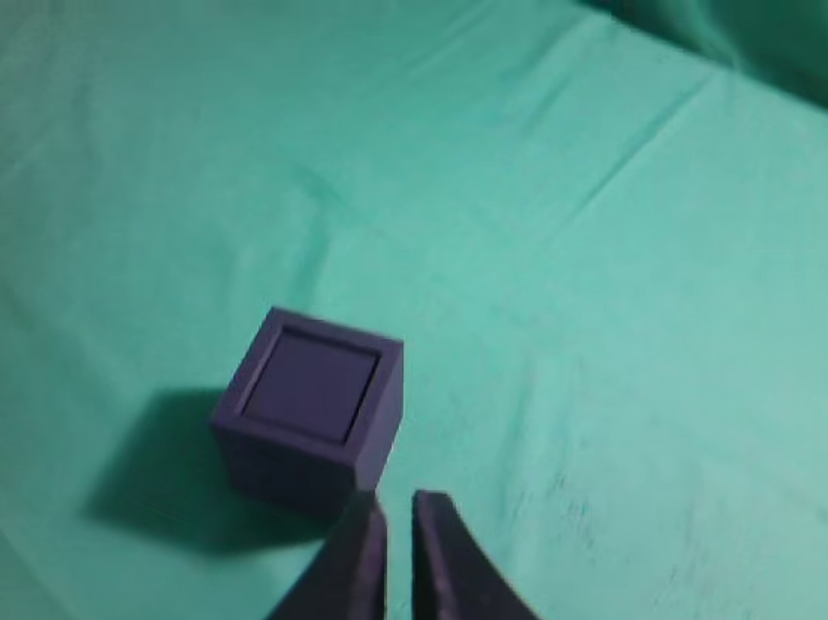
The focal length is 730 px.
Operator: What would you say the width of the flat purple-navy square is? Answer in a sentence.
Robot: The width of the flat purple-navy square is 2.2 in.
Operator: So how far away from us is the flat purple-navy square in this picture? Answer in a sentence.
Robot: By my estimate, the flat purple-navy square is 15.1 in from the camera.
